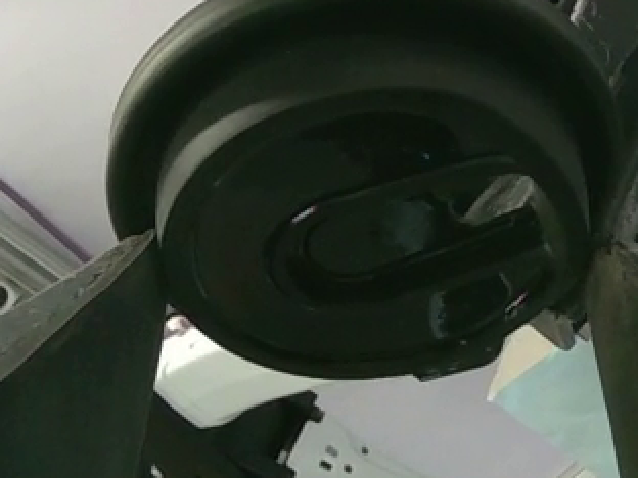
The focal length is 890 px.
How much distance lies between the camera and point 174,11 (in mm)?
782

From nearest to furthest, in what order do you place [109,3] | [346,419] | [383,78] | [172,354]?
[383,78] → [172,354] → [109,3] → [346,419]

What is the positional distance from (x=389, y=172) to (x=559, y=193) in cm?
2.6

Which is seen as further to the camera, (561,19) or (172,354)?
(172,354)

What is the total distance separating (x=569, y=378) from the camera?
1.700 feet

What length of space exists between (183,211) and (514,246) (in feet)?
0.18

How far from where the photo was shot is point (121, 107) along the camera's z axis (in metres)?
0.14

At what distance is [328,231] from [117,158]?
35mm

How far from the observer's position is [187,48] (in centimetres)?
12.9

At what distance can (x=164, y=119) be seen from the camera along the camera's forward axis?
0.445 feet

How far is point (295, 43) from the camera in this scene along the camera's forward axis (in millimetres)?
127

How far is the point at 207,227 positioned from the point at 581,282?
2.53 inches

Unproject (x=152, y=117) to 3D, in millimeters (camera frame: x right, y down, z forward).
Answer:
(-25, -19, 135)

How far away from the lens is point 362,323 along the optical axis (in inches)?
6.16

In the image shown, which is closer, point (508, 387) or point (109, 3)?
point (508, 387)

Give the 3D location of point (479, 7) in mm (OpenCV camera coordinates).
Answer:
(23, -34, 125)

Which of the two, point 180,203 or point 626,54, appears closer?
point 180,203

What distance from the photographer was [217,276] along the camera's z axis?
146 millimetres

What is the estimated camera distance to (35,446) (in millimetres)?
98

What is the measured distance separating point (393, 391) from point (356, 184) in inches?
31.83

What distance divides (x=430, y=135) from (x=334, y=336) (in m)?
0.05

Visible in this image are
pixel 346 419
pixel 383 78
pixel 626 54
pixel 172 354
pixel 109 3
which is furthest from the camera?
pixel 346 419

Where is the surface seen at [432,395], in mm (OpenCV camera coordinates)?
(118, 158, 916)
